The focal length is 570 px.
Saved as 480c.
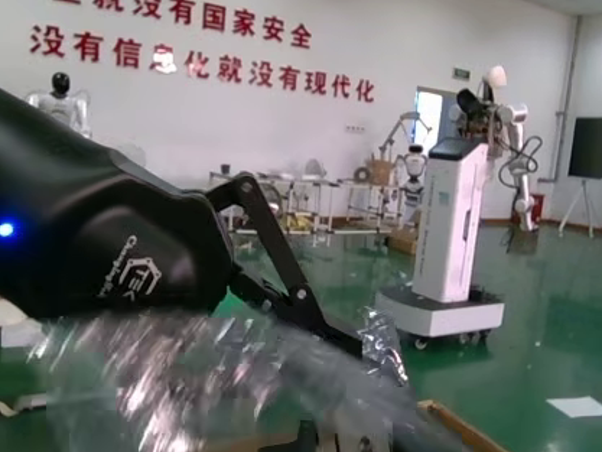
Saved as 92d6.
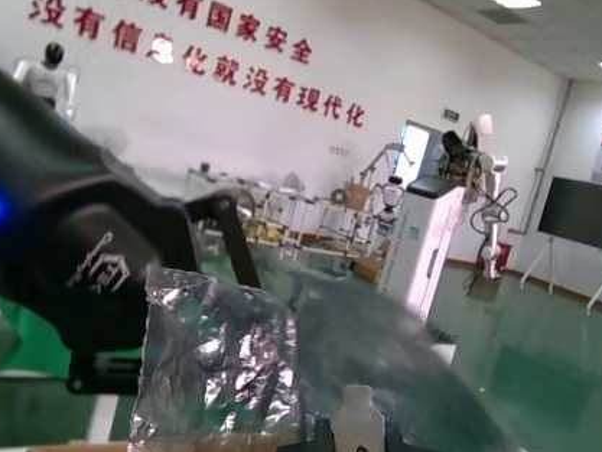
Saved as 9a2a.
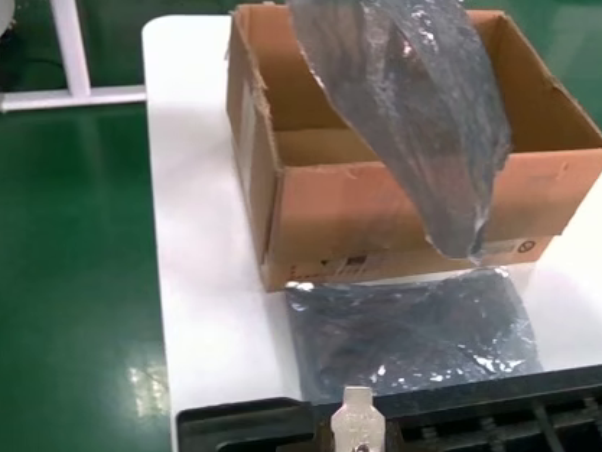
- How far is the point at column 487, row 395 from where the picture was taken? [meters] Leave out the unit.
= 0.34
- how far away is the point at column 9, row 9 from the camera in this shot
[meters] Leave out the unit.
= 1.82
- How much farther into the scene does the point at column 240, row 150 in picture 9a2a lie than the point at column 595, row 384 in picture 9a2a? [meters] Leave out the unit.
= 0.25
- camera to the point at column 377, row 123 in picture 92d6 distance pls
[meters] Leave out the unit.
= 6.96
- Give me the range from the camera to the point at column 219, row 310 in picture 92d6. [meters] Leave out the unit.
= 0.20
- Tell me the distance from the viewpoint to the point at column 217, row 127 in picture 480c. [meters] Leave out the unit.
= 6.02
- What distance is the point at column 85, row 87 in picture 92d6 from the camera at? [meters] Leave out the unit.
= 5.58
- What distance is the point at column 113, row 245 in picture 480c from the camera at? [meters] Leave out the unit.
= 0.21
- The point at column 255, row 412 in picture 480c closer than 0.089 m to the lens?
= No
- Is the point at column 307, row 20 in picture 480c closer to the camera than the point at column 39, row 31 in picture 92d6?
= No
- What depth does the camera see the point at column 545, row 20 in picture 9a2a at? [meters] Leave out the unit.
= 2.65
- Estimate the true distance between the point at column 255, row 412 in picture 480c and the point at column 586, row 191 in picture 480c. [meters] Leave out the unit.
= 8.27
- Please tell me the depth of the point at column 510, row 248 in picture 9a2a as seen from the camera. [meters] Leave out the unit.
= 0.59
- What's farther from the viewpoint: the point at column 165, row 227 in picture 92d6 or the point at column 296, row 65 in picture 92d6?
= point at column 296, row 65 in picture 92d6
